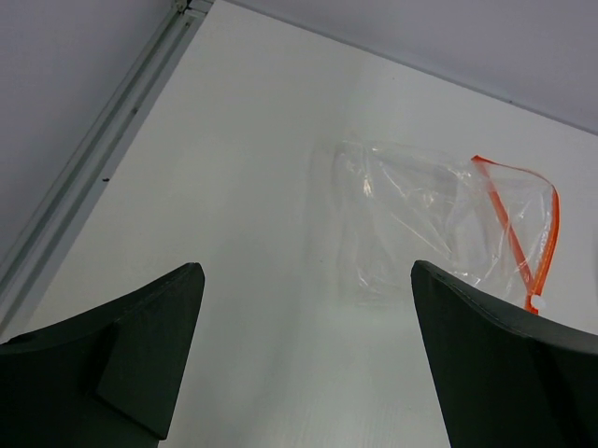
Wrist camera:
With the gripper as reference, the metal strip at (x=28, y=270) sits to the left.
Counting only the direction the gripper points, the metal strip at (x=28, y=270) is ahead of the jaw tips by 12 centimetres.
